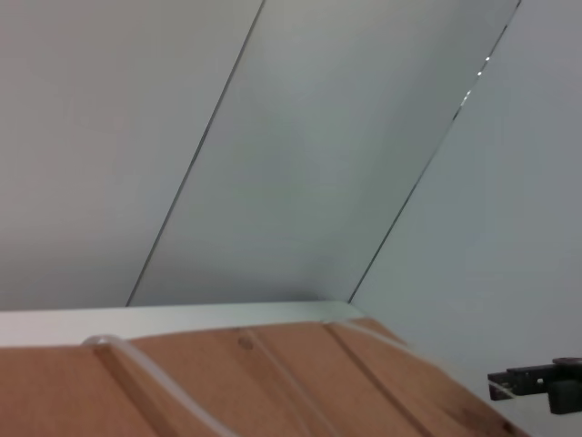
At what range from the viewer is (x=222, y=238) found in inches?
30.19

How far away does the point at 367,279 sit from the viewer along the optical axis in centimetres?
95.6

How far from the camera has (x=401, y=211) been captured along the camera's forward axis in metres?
0.918

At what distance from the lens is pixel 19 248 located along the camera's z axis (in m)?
0.613

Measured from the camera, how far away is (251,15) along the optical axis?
2.074 ft

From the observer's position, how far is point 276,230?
2.683 feet

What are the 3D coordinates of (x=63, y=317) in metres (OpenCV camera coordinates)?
(-0.235, 0.102, 0.593)

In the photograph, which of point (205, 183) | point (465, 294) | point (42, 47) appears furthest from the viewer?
point (465, 294)

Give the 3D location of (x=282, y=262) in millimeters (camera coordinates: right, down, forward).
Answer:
(-4, 65, 858)

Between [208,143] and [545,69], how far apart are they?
19.11 inches

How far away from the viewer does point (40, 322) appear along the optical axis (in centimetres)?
56.8

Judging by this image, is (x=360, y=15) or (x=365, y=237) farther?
(x=365, y=237)

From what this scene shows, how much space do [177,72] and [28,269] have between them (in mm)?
279

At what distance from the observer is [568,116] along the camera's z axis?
762mm

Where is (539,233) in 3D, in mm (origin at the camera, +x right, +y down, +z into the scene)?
(353, 18, 775)

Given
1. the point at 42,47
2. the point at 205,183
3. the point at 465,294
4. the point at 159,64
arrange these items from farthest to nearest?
the point at 465,294, the point at 205,183, the point at 159,64, the point at 42,47

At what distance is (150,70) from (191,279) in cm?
30.1

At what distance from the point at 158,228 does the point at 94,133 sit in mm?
152

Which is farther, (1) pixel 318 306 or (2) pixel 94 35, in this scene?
(1) pixel 318 306

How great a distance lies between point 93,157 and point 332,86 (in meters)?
0.322

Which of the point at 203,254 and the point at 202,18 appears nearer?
the point at 202,18

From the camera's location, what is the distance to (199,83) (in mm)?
636

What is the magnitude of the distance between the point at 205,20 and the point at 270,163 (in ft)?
0.690
